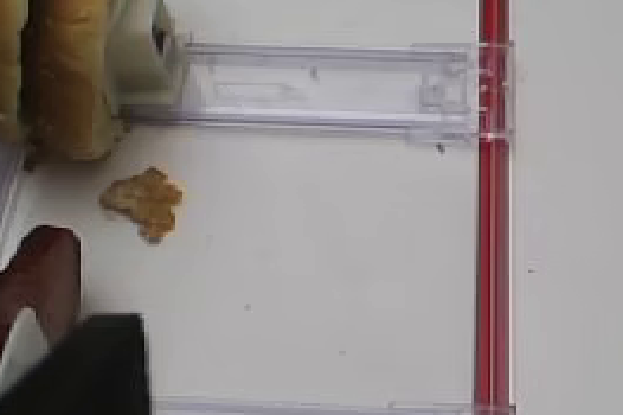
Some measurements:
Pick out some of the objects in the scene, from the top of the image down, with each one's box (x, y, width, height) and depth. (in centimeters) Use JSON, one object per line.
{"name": "clear plastic rail", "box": [123, 40, 386, 102], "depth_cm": 40.2}
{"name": "brown food crumb", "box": [99, 166, 86, 78], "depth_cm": 37.9}

